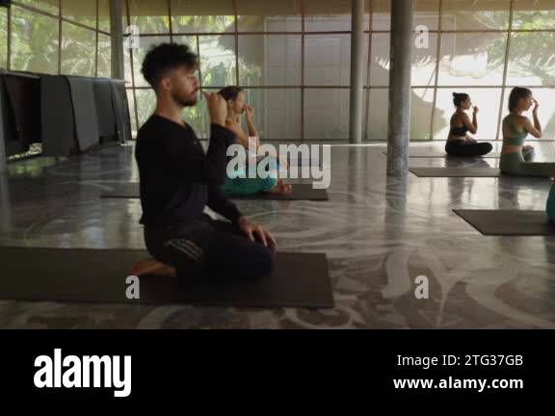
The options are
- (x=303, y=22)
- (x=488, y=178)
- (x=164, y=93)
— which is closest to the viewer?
(x=164, y=93)

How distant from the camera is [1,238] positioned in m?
4.82

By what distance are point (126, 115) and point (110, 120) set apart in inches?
47.4

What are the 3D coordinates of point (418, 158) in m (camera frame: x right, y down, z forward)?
(2.87, -1.01, 11.26)

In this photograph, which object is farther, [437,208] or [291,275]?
[437,208]

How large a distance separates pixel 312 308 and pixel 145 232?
1172 mm

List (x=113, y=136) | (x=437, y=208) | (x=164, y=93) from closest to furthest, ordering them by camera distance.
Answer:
1. (x=164, y=93)
2. (x=437, y=208)
3. (x=113, y=136)

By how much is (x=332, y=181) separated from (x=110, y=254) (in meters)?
4.54

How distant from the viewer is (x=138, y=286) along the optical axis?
3.57 m

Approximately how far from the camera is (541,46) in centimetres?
1555

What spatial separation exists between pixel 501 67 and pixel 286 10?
6314 millimetres

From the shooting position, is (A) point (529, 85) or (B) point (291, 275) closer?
(B) point (291, 275)

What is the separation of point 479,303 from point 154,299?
1983 millimetres

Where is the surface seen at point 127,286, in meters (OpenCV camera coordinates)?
(-0.97, 0.51, 3.59)

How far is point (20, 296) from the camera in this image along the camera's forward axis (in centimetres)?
342

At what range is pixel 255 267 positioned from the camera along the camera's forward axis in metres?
3.60

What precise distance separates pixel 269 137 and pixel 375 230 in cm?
1175

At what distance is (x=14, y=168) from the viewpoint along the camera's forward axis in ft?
30.3

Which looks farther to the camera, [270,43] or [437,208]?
[270,43]

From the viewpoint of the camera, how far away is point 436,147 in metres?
13.7

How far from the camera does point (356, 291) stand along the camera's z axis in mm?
3618

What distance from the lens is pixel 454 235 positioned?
16.5ft

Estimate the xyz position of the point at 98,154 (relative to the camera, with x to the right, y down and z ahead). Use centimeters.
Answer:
(-376, -113, 1167)
